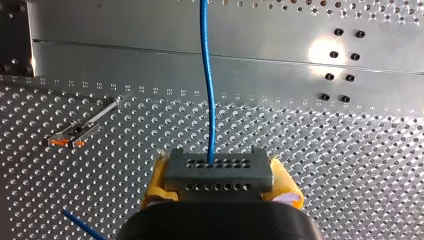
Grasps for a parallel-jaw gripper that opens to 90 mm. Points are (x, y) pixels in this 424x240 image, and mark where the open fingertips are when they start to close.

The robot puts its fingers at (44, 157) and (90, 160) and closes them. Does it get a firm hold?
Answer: No

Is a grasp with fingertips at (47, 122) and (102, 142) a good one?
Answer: Yes

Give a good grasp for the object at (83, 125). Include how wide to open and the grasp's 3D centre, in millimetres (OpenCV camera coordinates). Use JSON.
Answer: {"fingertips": [[75, 153], [76, 110]], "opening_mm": 48, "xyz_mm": [-145, 4, 318]}

